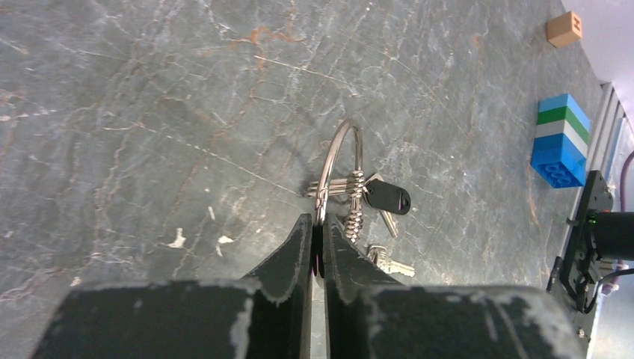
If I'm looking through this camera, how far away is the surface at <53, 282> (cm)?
Close to 14.3 centimetres.
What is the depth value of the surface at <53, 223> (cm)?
Close to 14.5 centimetres.
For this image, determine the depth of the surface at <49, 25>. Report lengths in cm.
Maybe 15.2 centimetres.
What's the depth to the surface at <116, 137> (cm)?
16.1 centimetres or so.
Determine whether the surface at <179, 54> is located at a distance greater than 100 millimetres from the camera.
yes
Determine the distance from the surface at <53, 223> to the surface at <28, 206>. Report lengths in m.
I'd say 0.012 metres.
